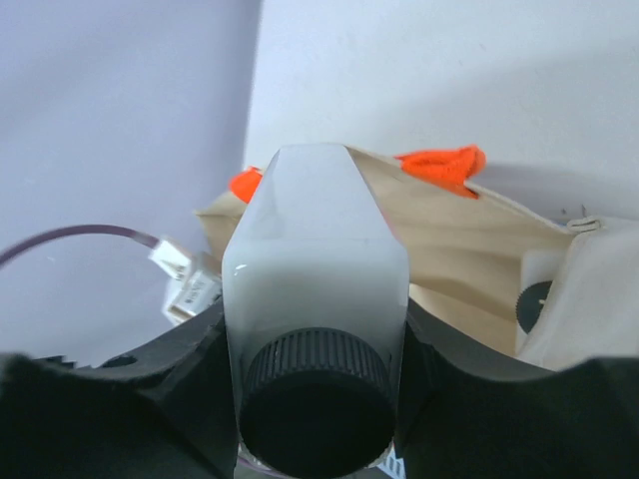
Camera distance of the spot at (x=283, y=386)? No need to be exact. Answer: I'd say 0.08 m.
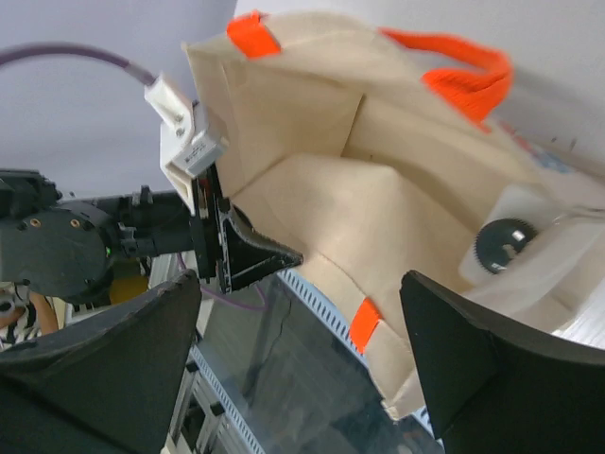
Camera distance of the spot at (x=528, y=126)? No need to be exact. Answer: I'd say 0.36 m.
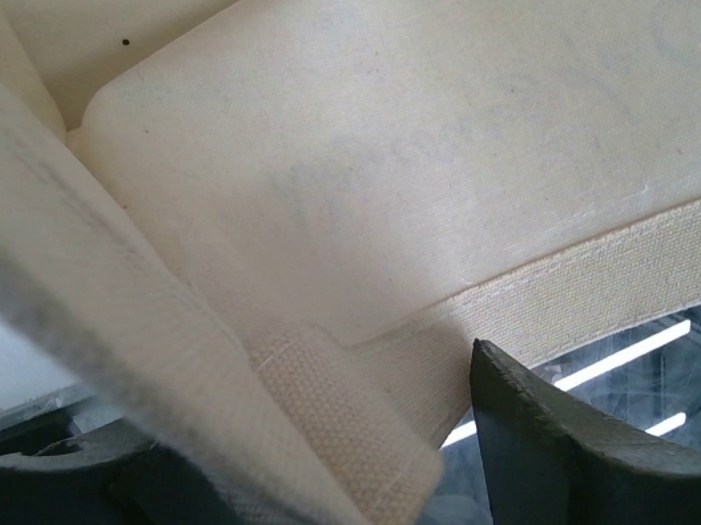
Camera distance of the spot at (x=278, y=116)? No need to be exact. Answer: I'd say 0.16 m.
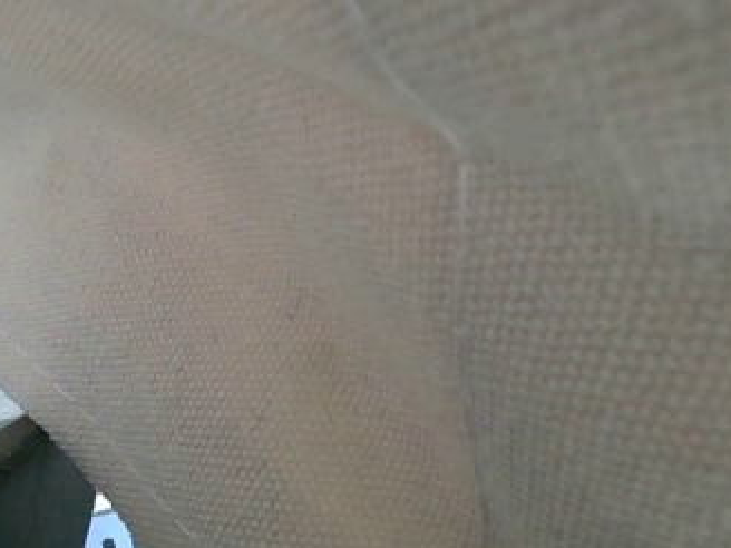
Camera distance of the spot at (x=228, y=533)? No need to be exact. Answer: I'd say 0.09 m.
